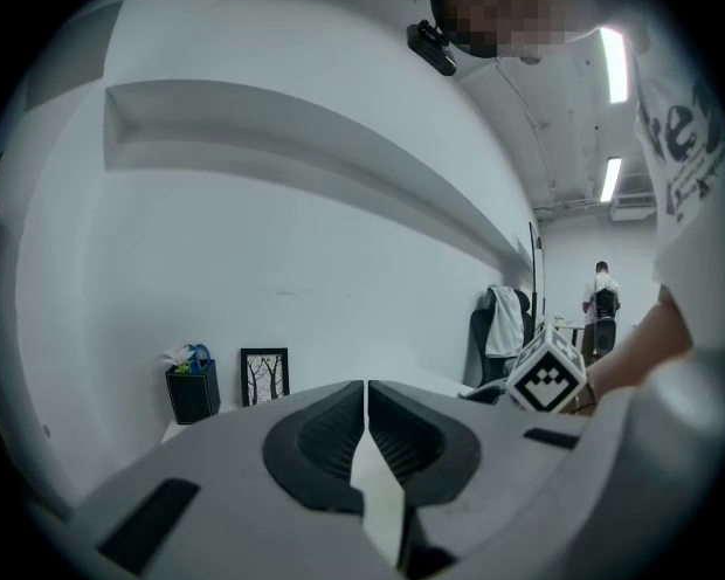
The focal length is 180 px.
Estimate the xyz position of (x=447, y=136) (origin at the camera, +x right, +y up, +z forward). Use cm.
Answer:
(36.6, 66.5, 57.5)

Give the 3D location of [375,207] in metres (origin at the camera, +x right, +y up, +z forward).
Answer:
(0.046, 0.281, 0.566)

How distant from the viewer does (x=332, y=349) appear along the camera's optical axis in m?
0.48

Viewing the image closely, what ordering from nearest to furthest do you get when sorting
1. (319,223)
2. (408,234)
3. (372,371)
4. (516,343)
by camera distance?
(319,223) < (372,371) < (408,234) < (516,343)

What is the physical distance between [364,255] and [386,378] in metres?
0.43

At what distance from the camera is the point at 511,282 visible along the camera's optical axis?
5.111 ft

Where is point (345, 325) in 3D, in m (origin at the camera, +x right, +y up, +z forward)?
(-0.049, -0.104, 0.504)

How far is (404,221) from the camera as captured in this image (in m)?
0.64

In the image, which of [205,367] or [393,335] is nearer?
[205,367]

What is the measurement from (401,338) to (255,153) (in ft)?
2.44

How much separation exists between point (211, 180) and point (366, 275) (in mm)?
497

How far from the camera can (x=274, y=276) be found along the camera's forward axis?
399 mm

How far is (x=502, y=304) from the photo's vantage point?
2.905 ft

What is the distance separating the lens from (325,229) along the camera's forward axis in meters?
0.47

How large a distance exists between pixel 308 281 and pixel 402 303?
0.35 metres

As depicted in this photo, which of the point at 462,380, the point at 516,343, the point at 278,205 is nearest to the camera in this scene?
the point at 278,205

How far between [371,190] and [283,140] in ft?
1.03

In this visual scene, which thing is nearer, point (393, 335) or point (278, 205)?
point (278, 205)

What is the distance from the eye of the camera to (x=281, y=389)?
0.36 m

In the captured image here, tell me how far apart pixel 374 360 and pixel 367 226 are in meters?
0.44

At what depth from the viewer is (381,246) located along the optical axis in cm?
58.0

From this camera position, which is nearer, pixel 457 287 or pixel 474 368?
pixel 457 287

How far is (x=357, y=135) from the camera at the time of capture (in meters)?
0.38
